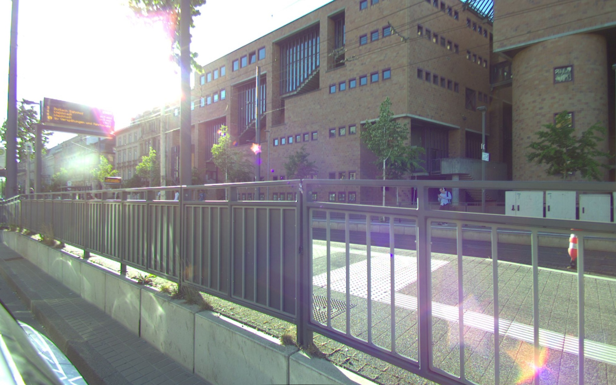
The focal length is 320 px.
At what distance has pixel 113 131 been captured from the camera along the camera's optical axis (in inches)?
364

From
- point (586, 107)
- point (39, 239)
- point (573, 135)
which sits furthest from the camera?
point (586, 107)

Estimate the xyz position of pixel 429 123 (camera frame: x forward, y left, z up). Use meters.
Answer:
(29.89, -11.81, 6.21)

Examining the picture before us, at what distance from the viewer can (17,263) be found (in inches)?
262

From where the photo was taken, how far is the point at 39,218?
6831 mm

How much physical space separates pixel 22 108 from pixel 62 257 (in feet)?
46.9

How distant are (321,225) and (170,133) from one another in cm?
4949

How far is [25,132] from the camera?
1441 centimetres

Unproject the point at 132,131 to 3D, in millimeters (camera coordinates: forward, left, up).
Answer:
(67089, 35732, 12236)

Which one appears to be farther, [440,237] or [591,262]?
[440,237]

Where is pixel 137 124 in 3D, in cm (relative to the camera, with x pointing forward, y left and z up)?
(6415, 3327, 1294)

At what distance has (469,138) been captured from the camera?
35.8m

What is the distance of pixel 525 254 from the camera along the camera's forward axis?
7.67m

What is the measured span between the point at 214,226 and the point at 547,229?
45.9 feet

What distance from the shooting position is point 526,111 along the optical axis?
81.9 feet

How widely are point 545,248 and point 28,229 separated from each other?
518 inches

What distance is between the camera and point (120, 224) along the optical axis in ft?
12.2

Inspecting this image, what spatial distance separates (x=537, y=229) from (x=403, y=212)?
507 centimetres

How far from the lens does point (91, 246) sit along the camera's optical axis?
4.57 metres

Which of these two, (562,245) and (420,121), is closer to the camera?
(562,245)

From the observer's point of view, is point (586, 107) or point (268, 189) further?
point (268, 189)

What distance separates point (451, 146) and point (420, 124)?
17.1 ft

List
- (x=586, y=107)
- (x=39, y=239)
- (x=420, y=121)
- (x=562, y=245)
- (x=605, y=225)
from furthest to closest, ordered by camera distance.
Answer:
(x=420, y=121) → (x=586, y=107) → (x=605, y=225) → (x=562, y=245) → (x=39, y=239)
